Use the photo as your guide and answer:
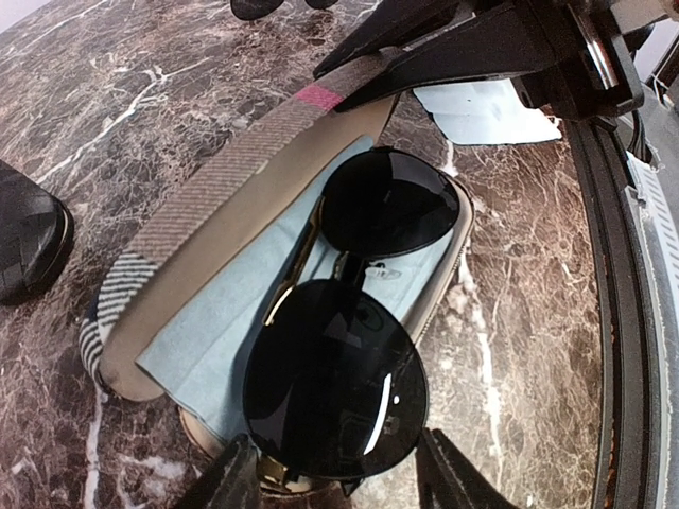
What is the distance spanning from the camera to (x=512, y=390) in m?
0.15

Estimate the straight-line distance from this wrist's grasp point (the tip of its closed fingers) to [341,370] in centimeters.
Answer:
2.3

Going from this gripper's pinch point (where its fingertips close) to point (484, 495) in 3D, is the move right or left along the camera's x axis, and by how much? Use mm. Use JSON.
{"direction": "right", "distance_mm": 28}

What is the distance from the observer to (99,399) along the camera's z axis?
12.2cm

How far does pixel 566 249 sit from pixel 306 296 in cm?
17.6

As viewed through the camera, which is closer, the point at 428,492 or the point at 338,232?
the point at 428,492

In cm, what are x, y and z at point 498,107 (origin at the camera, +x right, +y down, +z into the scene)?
(13.8, -12.3, 26.2)

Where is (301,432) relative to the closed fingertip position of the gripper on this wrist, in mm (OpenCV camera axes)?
(-10, -5, 1)

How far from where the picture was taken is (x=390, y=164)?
150 millimetres

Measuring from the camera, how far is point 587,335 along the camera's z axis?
6.53 inches

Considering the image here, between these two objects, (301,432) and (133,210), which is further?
(133,210)

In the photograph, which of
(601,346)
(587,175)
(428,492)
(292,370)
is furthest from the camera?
(587,175)

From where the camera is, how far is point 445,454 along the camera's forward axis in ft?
0.24

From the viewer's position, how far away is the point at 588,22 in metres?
0.07

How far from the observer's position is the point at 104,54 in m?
0.25

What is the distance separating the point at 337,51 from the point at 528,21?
2.60 inches

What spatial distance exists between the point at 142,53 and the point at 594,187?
1.295 ft

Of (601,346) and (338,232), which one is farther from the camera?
(601,346)

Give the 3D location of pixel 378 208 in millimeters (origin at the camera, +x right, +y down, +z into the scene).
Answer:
(18, -18, 138)

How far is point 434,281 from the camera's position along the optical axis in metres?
0.15

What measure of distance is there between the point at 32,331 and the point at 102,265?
1.95 inches

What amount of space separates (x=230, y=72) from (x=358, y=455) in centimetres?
26.2

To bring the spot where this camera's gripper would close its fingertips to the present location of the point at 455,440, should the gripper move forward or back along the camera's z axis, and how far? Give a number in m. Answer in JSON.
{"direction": "forward", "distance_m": 0.041}

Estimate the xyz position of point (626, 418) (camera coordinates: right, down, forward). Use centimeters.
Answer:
(16.5, 9.0, 14.2)

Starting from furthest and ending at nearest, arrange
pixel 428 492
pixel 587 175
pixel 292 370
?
pixel 587 175
pixel 292 370
pixel 428 492

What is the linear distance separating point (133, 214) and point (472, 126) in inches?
9.12

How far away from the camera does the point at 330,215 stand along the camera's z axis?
0.443 ft
